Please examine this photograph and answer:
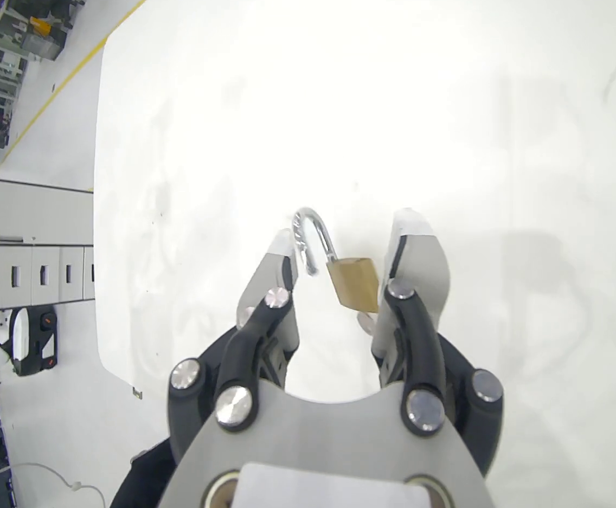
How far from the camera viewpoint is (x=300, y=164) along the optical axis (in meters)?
0.216

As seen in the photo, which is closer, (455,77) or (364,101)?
(455,77)

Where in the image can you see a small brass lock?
(356, 283)

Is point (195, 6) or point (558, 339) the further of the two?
point (195, 6)

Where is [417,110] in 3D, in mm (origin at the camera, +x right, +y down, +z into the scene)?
(75, -97, 163)

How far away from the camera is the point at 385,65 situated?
0.172 meters

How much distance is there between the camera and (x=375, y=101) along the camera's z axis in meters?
0.178

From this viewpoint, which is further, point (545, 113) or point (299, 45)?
point (299, 45)

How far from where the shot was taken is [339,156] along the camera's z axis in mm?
197

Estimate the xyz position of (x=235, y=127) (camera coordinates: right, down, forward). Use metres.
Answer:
(-0.075, -0.132, 0.259)

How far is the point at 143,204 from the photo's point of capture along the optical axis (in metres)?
0.366

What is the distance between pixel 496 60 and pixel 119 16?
10.796ft

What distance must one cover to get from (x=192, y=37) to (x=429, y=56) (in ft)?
0.987

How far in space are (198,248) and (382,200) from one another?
216 millimetres

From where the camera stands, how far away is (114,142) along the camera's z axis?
411 mm

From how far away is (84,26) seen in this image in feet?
8.271

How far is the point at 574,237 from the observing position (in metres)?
0.125

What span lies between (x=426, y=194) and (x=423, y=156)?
0.084 ft
